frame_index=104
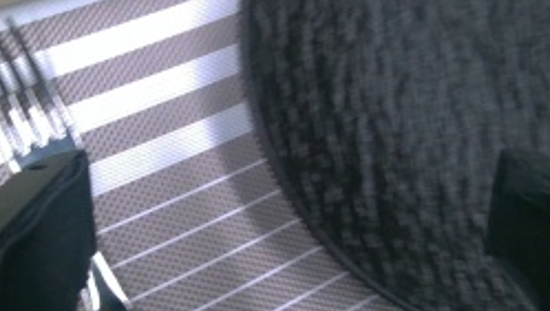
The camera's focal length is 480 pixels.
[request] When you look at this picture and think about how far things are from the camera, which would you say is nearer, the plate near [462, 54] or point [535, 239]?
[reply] point [535, 239]
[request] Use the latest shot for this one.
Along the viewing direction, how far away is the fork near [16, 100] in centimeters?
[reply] 16.1 cm
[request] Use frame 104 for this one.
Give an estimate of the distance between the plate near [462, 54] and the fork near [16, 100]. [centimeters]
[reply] 17.3 cm
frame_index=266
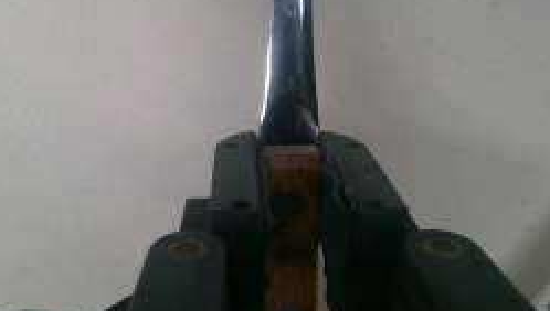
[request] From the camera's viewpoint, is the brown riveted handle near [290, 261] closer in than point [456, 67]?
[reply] yes
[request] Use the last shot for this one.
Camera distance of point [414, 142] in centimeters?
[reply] 13.3 cm
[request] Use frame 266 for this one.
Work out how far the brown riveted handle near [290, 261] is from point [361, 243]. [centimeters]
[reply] 2.3 cm
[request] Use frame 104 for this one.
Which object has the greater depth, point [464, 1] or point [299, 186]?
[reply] point [464, 1]
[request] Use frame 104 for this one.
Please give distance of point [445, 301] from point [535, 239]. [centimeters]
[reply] 9.2 cm
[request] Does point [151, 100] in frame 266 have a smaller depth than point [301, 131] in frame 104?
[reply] yes
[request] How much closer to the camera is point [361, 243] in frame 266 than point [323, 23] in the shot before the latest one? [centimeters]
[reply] 10.6 cm
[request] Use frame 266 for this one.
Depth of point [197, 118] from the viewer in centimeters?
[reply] 14.2 cm
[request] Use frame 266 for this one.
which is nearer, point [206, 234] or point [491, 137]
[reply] point [206, 234]
